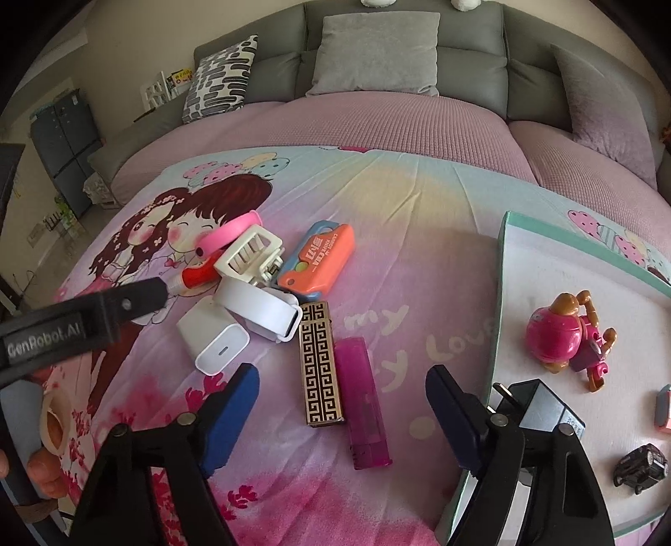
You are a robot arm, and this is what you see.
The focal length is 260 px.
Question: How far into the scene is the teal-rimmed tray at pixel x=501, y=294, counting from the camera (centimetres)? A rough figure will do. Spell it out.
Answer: Thirteen centimetres.

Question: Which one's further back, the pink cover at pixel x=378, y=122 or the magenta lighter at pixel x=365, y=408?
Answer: The pink cover.

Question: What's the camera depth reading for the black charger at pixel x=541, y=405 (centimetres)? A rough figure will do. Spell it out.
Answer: Eight centimetres.

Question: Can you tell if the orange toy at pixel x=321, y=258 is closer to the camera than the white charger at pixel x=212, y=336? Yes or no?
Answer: No.

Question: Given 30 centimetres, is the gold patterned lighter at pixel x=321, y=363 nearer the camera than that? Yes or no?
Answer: Yes.

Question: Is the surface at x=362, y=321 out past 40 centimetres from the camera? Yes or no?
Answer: No.

